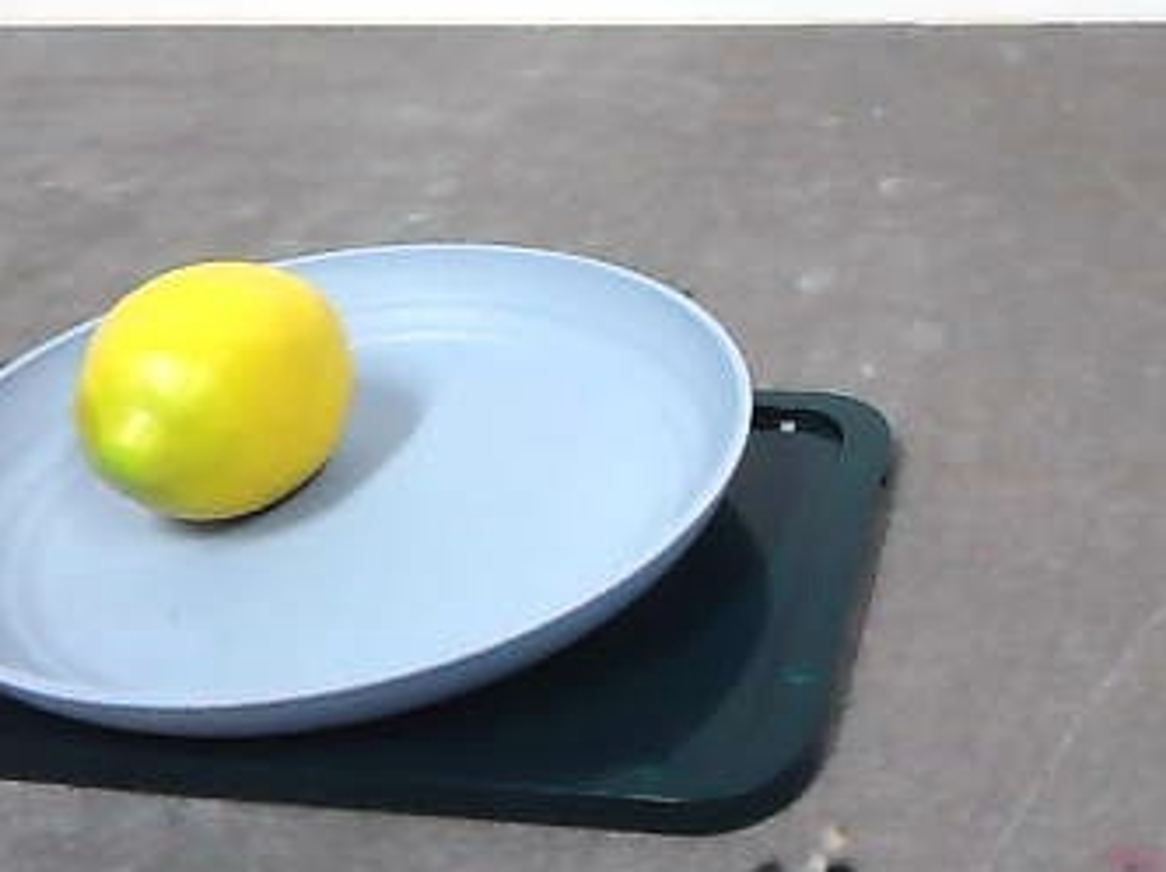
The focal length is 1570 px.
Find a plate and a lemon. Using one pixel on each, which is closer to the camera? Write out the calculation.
Plate: at (551, 407), depth ≈ 41.8 cm
Lemon: at (218, 372), depth ≈ 35.7 cm
Comparison: 35.7 < 41.8
Answer: lemon
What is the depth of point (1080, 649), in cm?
34.6
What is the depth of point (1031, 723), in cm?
32.7
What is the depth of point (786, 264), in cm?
51.7
